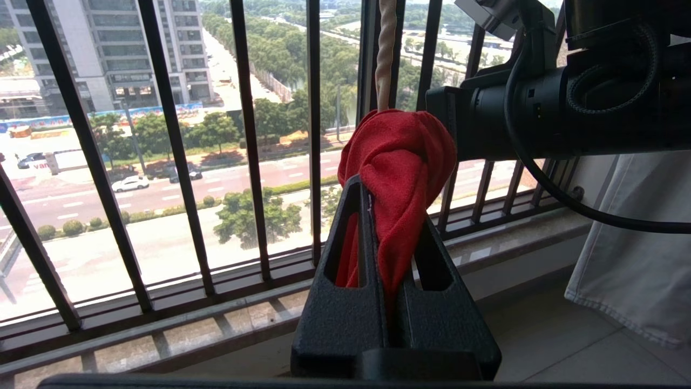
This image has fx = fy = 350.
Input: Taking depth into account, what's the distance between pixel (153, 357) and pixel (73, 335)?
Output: about 107 mm
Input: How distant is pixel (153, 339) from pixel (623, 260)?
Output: about 573 mm
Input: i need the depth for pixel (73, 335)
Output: about 463 mm
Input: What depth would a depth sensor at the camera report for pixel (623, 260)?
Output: about 344 mm
